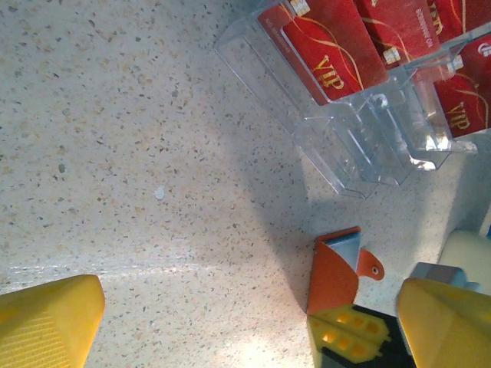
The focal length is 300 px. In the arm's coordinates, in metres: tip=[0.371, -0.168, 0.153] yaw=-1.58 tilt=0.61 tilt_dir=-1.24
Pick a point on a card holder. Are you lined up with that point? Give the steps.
Card holder: at (335, 270)
Going straight down, the gripper lands at: (140, 186)
Error right in the picture ≈ 0.168 m
Error up in the picture ≈ -0.103 m
Picture right, in the arm's axes = (cos(yaw), sin(yaw)) = (cos(-1.58), sin(-1.58)) = (-0.009, -1.000)
Picture up, in the arm's axes = (-sin(yaw), cos(yaw)) = (1.000, -0.009)
Move = error right × picture right + error up × picture up = 0.168 × (-0.009, -1.000) + (-0.103) × (1.000, -0.009) = (-0.105, -0.167) m
Goal = tip + move = (0.371, -0.168) + (-0.105, -0.167) = (0.266, -0.335) m
Distance to move = √((-0.105)² + (-0.167)²) = 0.197 m
Lined up (within 0.02 m)? 0.197 ≥ 0.02, so no
